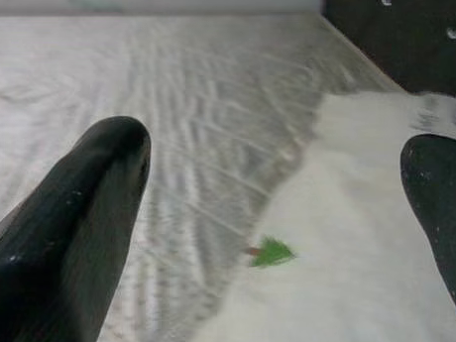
lens-to-small green scrap distance ... 15 inches
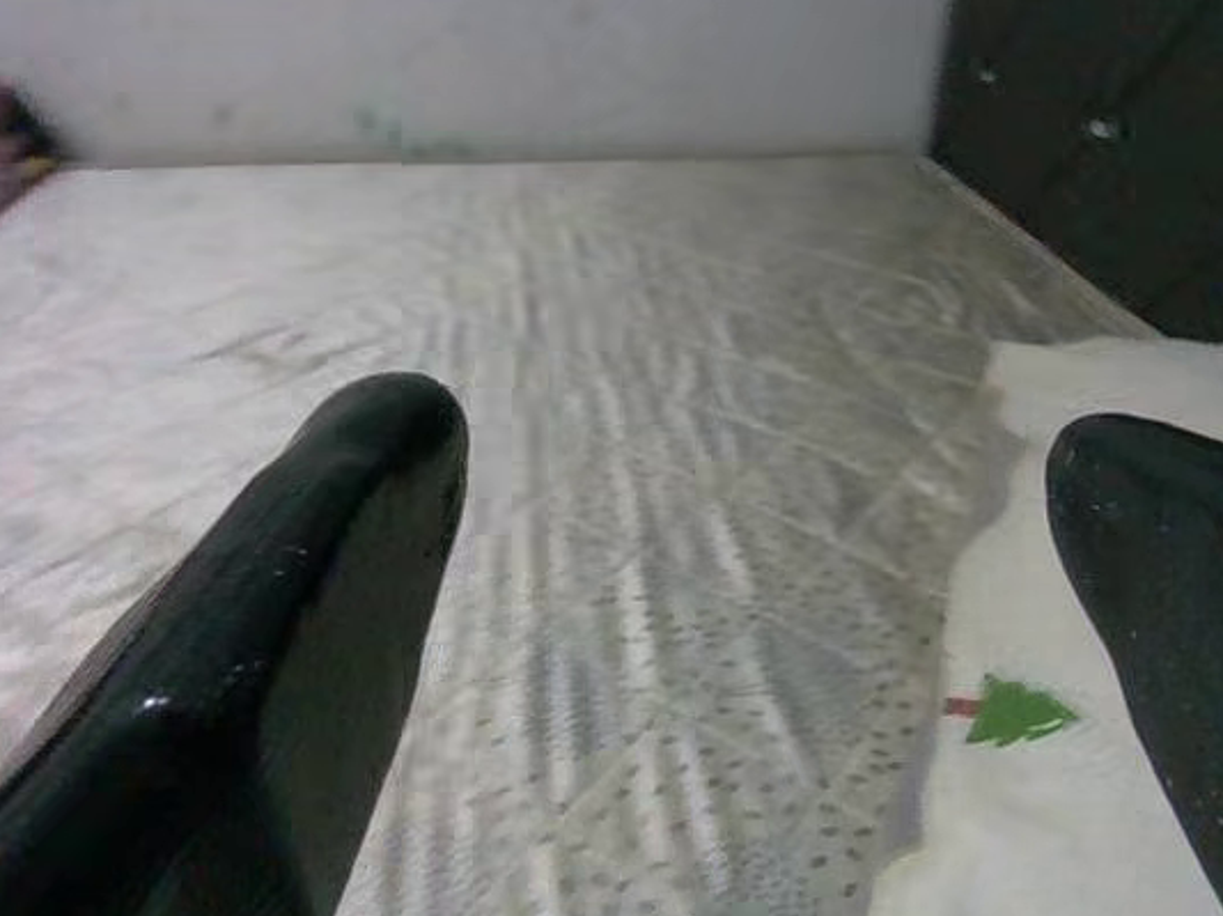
lens-to-small green tree motif distance ... 16 inches
